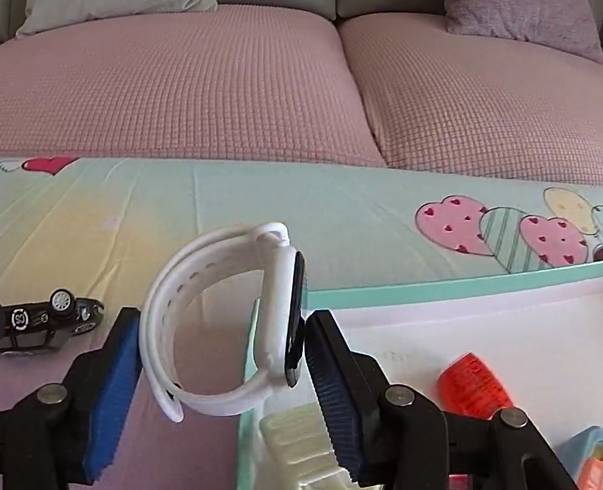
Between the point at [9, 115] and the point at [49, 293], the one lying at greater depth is the point at [9, 115].
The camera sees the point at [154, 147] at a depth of 14 in.
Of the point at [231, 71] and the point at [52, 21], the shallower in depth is the point at [231, 71].
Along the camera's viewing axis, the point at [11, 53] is 20 in out.
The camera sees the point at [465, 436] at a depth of 3 in.
